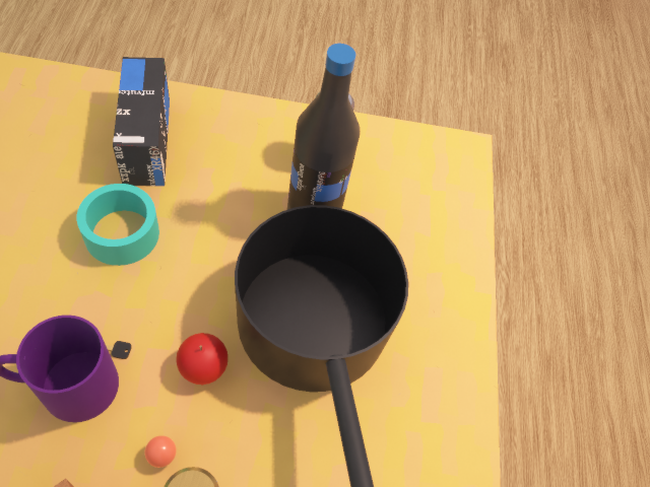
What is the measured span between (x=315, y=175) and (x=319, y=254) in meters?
0.138

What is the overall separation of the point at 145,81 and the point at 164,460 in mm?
507

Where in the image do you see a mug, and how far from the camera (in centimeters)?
[64,365], 76.9 centimeters

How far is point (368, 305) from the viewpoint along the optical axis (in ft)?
2.807

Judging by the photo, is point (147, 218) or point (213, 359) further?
point (147, 218)

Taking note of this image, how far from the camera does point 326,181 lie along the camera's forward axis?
79.3 centimetres

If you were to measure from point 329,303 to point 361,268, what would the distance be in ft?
0.214

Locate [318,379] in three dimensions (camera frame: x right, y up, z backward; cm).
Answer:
(-0.8, -15.8, -75.1)

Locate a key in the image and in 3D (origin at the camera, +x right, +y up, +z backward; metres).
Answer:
(120,349), at (-0.248, -0.129, -0.788)

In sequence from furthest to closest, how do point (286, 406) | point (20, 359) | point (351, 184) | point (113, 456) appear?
point (351, 184) → point (286, 406) → point (113, 456) → point (20, 359)

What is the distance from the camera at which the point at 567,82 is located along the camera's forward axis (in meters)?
2.263

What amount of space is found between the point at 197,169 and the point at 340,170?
260 mm

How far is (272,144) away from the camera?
98.5 cm

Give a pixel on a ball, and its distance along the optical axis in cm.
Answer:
(160, 451), 70.2 cm

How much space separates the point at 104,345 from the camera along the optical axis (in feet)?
2.259

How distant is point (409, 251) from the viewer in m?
0.912

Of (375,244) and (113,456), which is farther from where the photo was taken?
(375,244)

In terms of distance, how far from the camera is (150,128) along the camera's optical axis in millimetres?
862

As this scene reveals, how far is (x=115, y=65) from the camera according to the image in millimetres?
2066

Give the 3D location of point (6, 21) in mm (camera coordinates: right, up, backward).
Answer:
(-1034, 720, -2112)

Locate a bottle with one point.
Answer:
(326,137)
